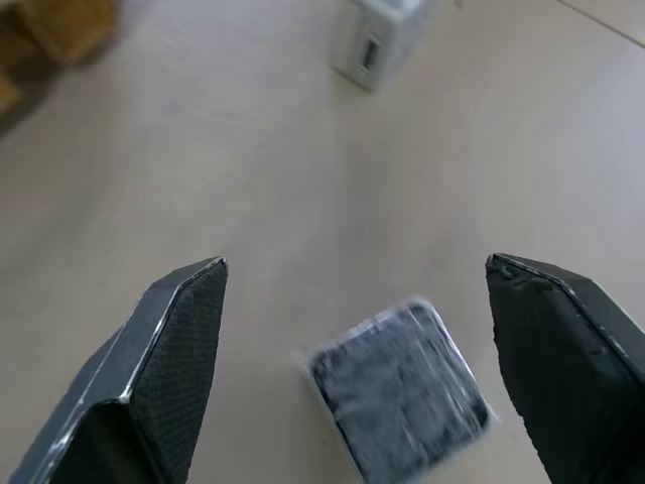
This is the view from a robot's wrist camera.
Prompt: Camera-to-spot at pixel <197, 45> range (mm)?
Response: around 160 mm

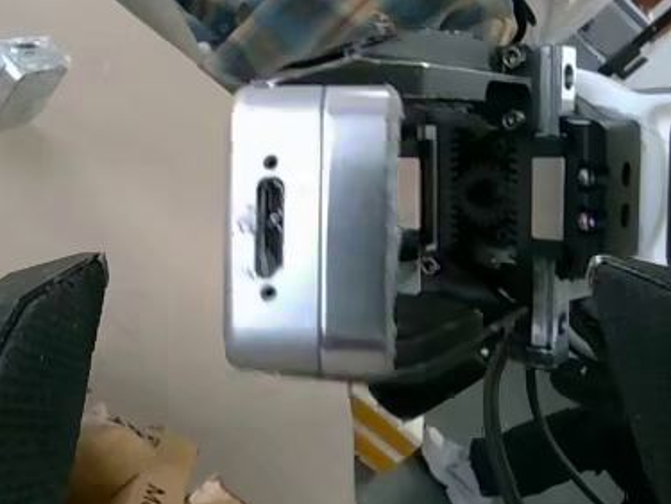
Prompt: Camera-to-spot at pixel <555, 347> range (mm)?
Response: around 165 mm

